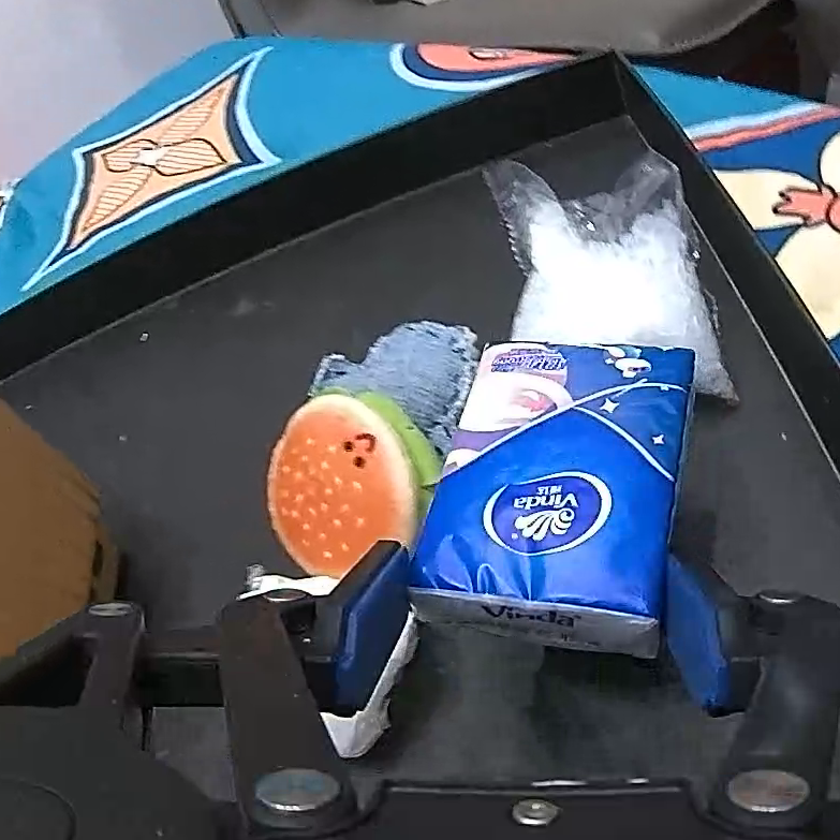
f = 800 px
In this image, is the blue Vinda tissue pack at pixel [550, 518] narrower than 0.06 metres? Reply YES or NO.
YES
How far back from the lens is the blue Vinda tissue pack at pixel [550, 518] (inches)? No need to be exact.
5 inches
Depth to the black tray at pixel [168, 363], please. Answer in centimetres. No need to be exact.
32 centimetres
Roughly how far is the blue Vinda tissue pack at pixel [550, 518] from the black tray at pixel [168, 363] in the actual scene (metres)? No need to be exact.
0.25 metres
